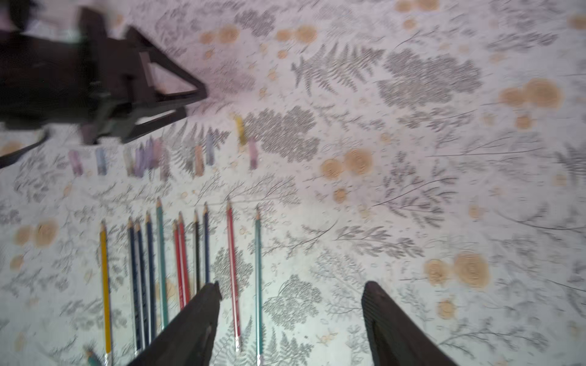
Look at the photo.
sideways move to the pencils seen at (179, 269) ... left 15.4 cm
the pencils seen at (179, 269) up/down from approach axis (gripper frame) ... down 14.2 cm
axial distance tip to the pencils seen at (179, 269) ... 13.9 cm
